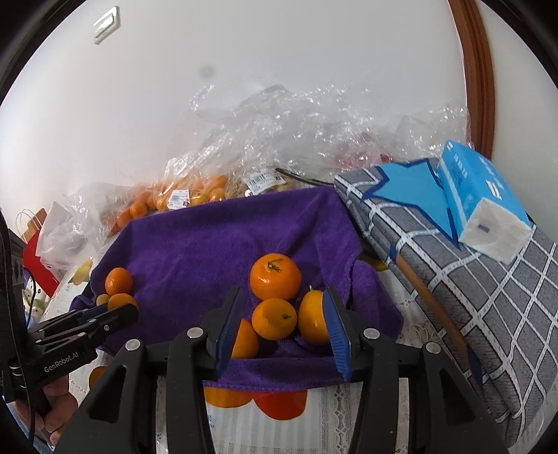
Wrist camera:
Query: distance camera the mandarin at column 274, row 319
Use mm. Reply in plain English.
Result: From the viewpoint of this photo, the mandarin at column 274, row 319 is 135 mm away.
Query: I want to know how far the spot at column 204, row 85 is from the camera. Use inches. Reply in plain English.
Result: The spot at column 204, row 85 lies at roughly 12.3 in from the camera.
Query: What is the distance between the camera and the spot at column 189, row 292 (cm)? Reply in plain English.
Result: In camera coordinates, the spot at column 189, row 292 has a depth of 20.3 cm.
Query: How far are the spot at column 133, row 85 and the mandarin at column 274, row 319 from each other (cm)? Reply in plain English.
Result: Between the spot at column 133, row 85 and the mandarin at column 274, row 319, the distance is 52.0 cm.
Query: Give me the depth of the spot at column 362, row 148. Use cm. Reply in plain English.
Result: The distance between the lens and the spot at column 362, row 148 is 30.5 cm.
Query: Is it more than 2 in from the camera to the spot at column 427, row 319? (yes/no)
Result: Yes.
